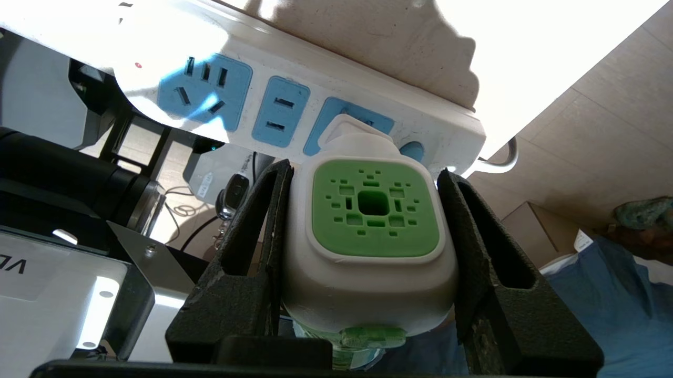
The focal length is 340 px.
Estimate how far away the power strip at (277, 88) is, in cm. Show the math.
Physical size ≈ 17.4 cm
Endpoints: (119, 42), (480, 148)
Apparent size = √((480 - 119)² + (148 - 42)²) = 376 px
Distance from the camera = focal length · physical size / apparent size = 340 · 17.4 / 376 = 15.7 cm
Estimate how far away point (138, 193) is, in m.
0.407
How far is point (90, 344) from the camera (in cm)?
35.5
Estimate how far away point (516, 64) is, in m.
0.173
